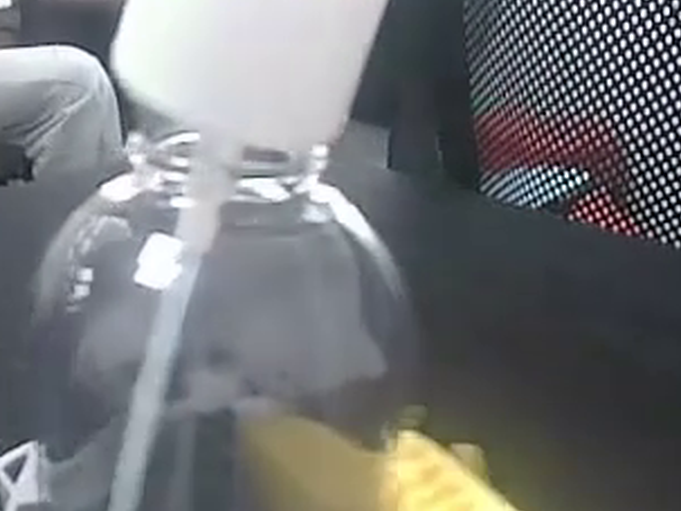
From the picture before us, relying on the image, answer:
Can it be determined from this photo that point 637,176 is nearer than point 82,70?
Yes

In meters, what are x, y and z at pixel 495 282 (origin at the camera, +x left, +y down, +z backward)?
(-0.056, 0.010, -0.388)

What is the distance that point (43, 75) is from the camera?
4.872 ft

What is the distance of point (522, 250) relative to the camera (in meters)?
0.42

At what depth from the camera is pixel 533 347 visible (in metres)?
0.34

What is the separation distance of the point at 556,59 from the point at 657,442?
23.3cm

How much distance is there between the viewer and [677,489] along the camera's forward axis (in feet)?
0.88

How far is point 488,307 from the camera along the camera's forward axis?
365mm

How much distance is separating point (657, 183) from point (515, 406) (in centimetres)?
20.4

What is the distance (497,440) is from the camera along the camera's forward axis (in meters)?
0.28

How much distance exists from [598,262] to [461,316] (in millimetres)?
91

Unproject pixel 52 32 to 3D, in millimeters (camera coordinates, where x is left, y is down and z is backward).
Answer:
(467, -365, -1633)

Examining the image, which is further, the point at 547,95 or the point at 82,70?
the point at 82,70

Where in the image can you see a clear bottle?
(219,298)

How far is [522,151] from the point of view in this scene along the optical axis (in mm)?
492

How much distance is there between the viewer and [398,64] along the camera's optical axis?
504 millimetres

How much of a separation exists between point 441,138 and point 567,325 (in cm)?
17.2
